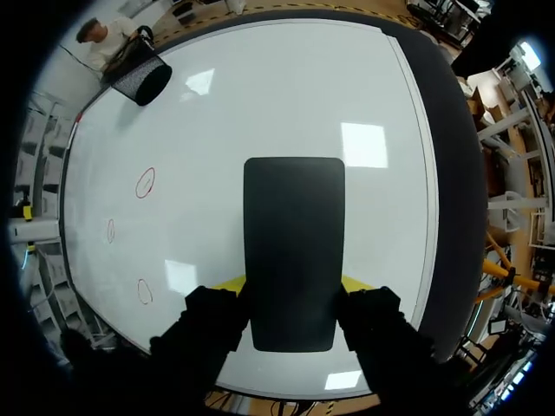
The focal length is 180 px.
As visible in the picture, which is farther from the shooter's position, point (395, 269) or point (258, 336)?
point (395, 269)

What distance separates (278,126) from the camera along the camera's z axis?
16.8 cm

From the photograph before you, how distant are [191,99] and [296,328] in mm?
261

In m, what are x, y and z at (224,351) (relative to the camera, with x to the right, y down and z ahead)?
(-0.030, 0.065, 0.061)

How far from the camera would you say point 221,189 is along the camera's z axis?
6.74 inches

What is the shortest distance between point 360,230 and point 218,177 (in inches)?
5.77

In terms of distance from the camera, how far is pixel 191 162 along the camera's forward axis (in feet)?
0.574

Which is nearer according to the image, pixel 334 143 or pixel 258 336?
pixel 258 336

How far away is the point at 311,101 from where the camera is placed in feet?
0.544

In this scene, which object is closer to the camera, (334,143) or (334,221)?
(334,221)

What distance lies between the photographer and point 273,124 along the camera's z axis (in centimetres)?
16.8

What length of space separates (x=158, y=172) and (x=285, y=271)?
0.650ft

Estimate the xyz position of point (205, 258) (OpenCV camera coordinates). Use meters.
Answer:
(-0.088, 0.052, 0.172)

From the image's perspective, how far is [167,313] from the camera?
0.177m

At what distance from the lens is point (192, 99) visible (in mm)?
178

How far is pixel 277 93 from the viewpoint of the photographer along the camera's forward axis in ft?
0.554

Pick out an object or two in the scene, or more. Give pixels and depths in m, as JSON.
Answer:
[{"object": "eraser", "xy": [292, 242], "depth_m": 0.087}]

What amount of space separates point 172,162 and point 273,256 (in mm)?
175
